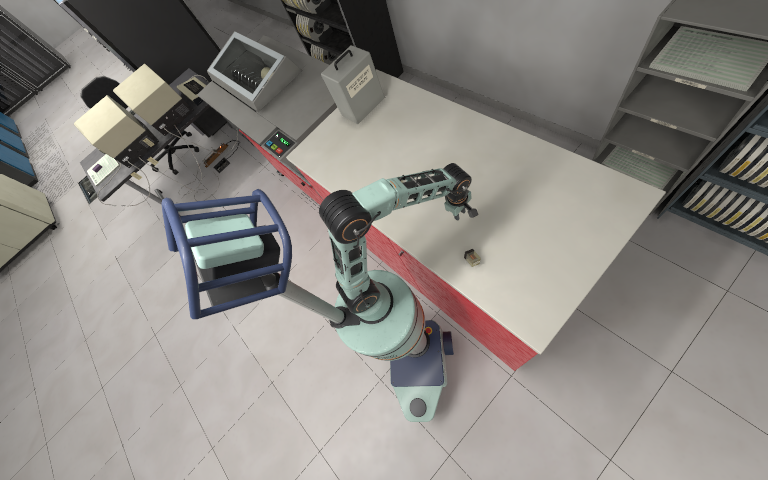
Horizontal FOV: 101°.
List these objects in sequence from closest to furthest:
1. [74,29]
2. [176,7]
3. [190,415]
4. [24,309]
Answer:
[190,415]
[176,7]
[24,309]
[74,29]

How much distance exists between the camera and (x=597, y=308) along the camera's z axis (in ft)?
6.714

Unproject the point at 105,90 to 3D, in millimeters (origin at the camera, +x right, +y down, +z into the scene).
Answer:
(-2951, -1584, 3381)

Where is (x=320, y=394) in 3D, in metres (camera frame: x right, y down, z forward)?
(-0.457, 1.112, 2.298)

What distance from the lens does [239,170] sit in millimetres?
3572

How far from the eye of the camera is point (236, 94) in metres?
2.191

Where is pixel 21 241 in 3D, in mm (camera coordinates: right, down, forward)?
(-4372, 18, 3849)

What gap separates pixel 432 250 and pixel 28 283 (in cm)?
506.1

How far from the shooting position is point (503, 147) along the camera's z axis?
139.2 centimetres

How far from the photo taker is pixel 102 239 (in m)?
3.727

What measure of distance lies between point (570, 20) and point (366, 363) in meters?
2.575

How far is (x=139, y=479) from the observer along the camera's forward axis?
240.1cm

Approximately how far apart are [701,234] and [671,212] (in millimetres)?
244

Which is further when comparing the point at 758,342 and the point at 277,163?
the point at 277,163

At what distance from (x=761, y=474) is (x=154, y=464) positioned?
3.726 m

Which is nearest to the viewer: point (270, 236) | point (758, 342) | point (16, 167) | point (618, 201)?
point (270, 236)

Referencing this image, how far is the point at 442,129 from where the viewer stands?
1528 mm

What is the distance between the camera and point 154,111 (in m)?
2.765

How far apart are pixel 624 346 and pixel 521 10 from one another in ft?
7.291

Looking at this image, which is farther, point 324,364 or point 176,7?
point 176,7

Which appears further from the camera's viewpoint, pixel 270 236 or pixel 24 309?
pixel 24 309

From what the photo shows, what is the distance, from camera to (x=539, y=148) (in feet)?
4.400

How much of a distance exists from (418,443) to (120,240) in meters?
3.820
